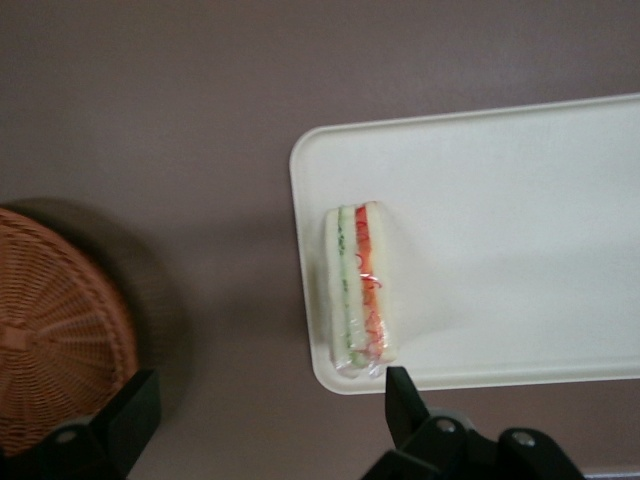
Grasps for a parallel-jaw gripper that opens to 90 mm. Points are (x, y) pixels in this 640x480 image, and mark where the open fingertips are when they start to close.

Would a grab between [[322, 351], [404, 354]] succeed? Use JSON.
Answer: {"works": true}

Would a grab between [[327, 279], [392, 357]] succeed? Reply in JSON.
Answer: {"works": false, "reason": "slips"}

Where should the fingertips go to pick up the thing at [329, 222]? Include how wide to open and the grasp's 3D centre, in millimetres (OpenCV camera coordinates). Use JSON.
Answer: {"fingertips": [[309, 327], [413, 311]], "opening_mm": 87, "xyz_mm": [31, 61, 321]}

